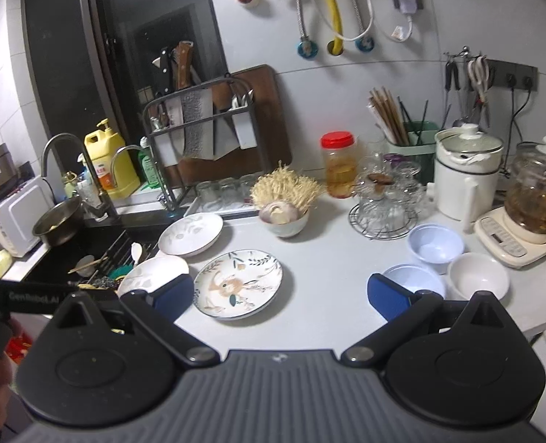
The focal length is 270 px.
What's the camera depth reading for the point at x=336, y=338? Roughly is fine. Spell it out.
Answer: thirty-nine centimetres
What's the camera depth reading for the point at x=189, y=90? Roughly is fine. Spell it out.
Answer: fifty-eight centimetres
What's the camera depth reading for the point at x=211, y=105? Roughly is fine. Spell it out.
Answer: sixty centimetres
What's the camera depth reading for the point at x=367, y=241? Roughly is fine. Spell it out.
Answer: fifty-seven centimetres
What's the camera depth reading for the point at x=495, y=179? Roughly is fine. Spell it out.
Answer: forty-five centimetres
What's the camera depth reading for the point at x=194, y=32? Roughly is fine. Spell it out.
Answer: seventy centimetres
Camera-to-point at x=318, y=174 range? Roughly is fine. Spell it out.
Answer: eighty-three centimetres
